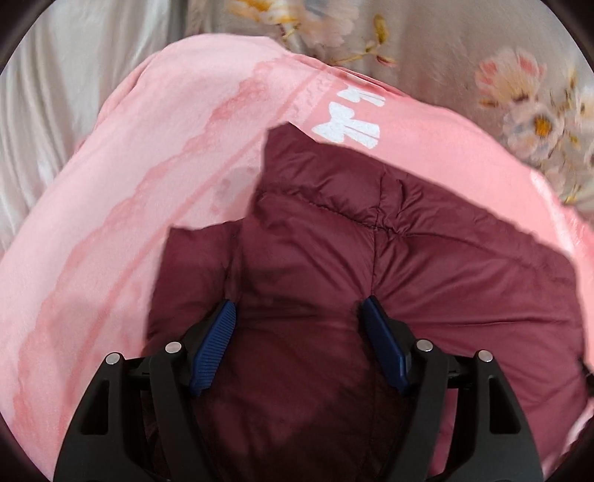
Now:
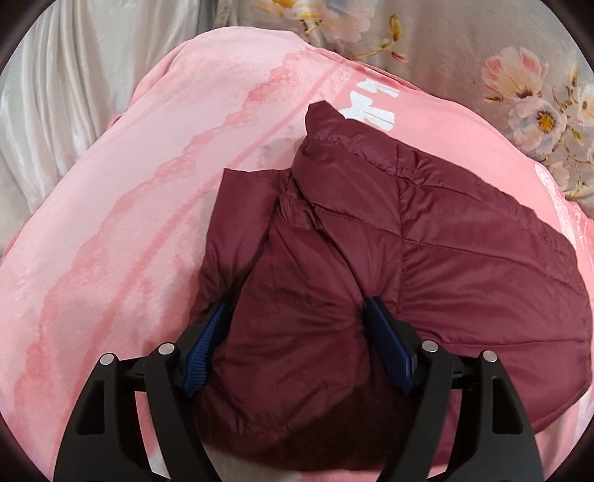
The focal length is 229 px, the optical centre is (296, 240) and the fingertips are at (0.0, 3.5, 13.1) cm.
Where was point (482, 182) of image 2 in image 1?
[481, 215]
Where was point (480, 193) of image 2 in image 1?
[478, 233]
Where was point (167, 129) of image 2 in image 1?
[125, 160]
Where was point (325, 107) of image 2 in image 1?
[285, 135]
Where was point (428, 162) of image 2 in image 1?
[418, 200]
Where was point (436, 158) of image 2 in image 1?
[427, 184]
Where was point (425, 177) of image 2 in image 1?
[412, 222]
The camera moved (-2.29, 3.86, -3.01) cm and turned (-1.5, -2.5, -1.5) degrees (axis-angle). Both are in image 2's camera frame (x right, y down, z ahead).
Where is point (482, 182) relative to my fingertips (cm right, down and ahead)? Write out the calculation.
Match in image 1: (481, 215)
Lens distortion: too large to triangulate
Depth ~ 16.1 cm
Right of the camera ~ 17.9 cm
Down from the camera ~ -5.6 cm
Offset = (right, down, depth) - fingertips = (17.9, -5.6, 16.1) - (0.0, 3.5, 13.1) = (17.9, -9.1, 3.0) cm
Between the fingers? no
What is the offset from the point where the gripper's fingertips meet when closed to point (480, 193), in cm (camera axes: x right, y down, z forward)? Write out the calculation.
Match in image 1: (478, 233)
Lens distortion: too large to triangulate
Depth ~ 15.1 cm
Right of the camera ~ 16.3 cm
Down from the camera ~ -4.2 cm
Offset = (right, down, depth) - fingertips = (16.3, -4.2, 15.1) - (0.0, 3.5, 13.1) = (16.3, -7.7, 2.0) cm
Between the fingers? no
